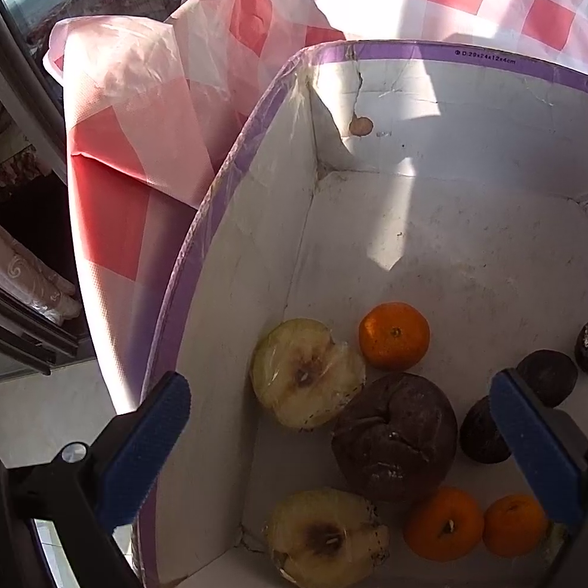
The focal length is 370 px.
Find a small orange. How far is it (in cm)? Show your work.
Location: (394, 331)
Opposite edges: (358, 336), (429, 336)
Size in pixels = 429 - 358 = 71 px
Physical size ≈ 4.2 cm
Depth = focal length · physical size / size in pixels = 370 · 4.2 / 71 = 21.9 cm
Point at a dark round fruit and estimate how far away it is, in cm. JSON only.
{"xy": [394, 438], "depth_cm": 15.4}
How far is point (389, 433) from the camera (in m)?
0.156
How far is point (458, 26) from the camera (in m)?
0.309
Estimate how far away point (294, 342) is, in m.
0.206
